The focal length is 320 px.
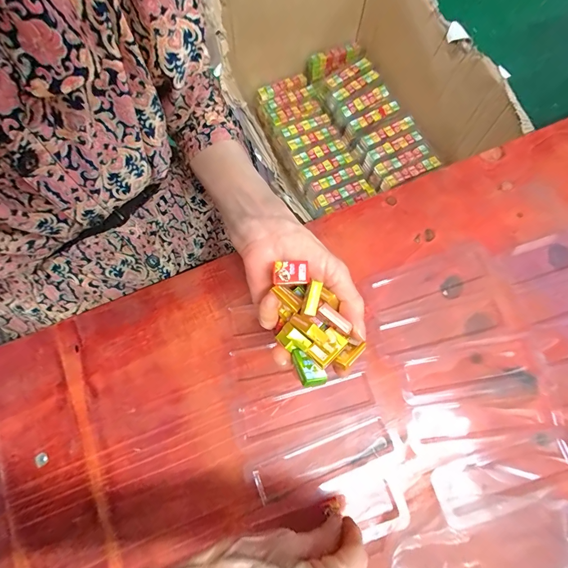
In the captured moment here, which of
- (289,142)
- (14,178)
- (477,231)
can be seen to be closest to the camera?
(14,178)

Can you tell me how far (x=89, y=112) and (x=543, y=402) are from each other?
45.2 cm

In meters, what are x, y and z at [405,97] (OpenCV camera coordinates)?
(0.266, -0.408, 0.696)

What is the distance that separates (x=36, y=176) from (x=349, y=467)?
33.6 centimetres

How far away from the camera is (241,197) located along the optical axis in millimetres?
263

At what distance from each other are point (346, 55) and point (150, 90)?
69.7 centimetres

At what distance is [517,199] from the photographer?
36.2 cm

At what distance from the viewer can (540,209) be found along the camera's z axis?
0.354 metres

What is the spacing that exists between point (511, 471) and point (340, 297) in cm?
23.1

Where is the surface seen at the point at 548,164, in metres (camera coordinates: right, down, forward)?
(0.311, -0.140, 0.372)

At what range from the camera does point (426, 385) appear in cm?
30.0

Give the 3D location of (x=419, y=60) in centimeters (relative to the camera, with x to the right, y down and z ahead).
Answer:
(26.7, -44.2, 62.7)

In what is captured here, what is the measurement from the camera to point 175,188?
0.386 meters

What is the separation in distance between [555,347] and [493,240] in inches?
4.74

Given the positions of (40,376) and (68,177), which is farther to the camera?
(40,376)

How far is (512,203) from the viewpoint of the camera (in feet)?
1.182

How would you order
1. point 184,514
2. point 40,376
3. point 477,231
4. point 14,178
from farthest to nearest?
point 477,231, point 40,376, point 184,514, point 14,178

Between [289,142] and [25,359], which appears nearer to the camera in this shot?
[25,359]

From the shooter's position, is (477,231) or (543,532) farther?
(477,231)

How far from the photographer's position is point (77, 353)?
1.032 feet

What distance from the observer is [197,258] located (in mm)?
428

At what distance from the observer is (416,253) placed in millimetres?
341

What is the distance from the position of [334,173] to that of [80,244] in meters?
0.540
